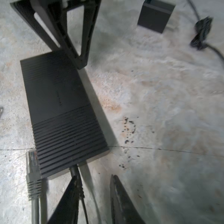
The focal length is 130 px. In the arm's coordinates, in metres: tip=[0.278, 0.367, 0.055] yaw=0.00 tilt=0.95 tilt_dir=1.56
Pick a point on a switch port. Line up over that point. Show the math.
Switch port: pixel (74, 166)
Where the gripper would land: (92, 181)
Offset right in the picture ≈ -0.017 m
Offset up in the picture ≈ 0.012 m
Picture right, in the arm's axes = (cos(yaw), sin(yaw)) = (cos(0.00), sin(0.00)) = (1.000, 0.000)
Picture up, in the arm's axes = (-sin(yaw), cos(yaw)) = (0.000, 1.000)
Move = offset right * picture right + offset up * picture up = -0.017 * (1.000, 0.000) + 0.012 * (0.000, 1.000) = (-0.017, 0.012) m
Target = tip + move = (0.278, 0.367) + (-0.017, 0.012) = (0.261, 0.379) m
Distance to move = sqrt((-0.017)^2 + 0.012^2) = 0.021 m
Lined up to begin with (within 0.02 m)? 0.021 >= 0.02, so no
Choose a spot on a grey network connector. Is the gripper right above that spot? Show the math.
Grey network connector: pixel (32, 161)
Where the gripper would land: (92, 181)
Offset right in the picture ≈ -0.061 m
Offset up in the picture ≈ 0.017 m
Picture right, in the arm's axes = (cos(yaw), sin(yaw)) = (cos(0.00), sin(0.00)) = (1.000, 0.000)
Picture up, in the arm's axes = (-sin(yaw), cos(yaw)) = (0.000, 1.000)
Move = offset right * picture right + offset up * picture up = -0.061 * (1.000, 0.000) + 0.017 * (0.000, 1.000) = (-0.061, 0.017) m
Target = tip + move = (0.278, 0.367) + (-0.061, 0.017) = (0.217, 0.384) m
Distance to move = sqrt((-0.061)^2 + 0.017^2) = 0.063 m
Lined up (within 0.02 m)? 0.063 >= 0.02, so no
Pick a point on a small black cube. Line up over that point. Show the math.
Small black cube: pixel (155, 15)
Where the gripper would land: (92, 181)
Offset right in the picture ≈ 0.104 m
Offset up in the picture ≈ 0.231 m
Picture right, in the arm's axes = (cos(yaw), sin(yaw)) = (cos(0.00), sin(0.00)) = (1.000, 0.000)
Picture up, in the arm's axes = (-sin(yaw), cos(yaw)) = (0.000, 1.000)
Move = offset right * picture right + offset up * picture up = 0.104 * (1.000, 0.000) + 0.231 * (0.000, 1.000) = (0.104, 0.231) m
Target = tip + move = (0.278, 0.367) + (0.104, 0.231) = (0.382, 0.598) m
Distance to move = sqrt(0.104^2 + 0.231^2) = 0.253 m
Lined up to begin with (within 0.02 m)? 0.253 >= 0.02, so no
